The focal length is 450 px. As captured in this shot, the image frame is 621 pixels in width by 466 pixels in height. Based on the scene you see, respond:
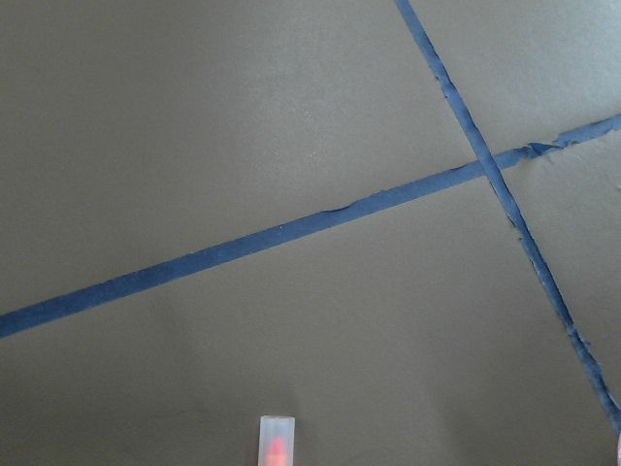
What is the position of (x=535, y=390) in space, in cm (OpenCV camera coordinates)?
(11.8, 8.2, 23.8)

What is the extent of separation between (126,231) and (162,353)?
63 millimetres

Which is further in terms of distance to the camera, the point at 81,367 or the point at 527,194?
the point at 527,194

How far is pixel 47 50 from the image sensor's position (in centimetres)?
24.5

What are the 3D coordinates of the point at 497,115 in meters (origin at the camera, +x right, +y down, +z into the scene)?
(0.118, -0.076, 0.286)

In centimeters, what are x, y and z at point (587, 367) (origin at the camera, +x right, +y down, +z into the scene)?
(15.2, 7.2, 24.7)

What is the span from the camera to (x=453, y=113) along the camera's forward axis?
11.02 inches

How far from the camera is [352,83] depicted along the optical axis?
27.3 cm

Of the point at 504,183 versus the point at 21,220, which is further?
the point at 504,183

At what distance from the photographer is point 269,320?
0.736 feet

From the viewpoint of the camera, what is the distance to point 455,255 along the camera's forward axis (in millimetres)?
252

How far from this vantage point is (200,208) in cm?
23.5

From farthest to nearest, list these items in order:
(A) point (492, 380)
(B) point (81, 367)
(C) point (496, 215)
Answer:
(C) point (496, 215), (A) point (492, 380), (B) point (81, 367)

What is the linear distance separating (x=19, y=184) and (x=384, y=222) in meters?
0.19

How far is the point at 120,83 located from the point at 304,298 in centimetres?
15.4

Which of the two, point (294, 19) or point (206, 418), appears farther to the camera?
point (294, 19)

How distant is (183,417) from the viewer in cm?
20.5

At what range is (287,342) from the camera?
22.3 centimetres

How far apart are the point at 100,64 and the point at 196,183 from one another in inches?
3.45

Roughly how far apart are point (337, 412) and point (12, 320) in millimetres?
156

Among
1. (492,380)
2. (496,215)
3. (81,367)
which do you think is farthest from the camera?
(496,215)

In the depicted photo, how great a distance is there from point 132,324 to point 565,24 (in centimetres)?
34.4

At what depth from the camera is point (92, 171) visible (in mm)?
231
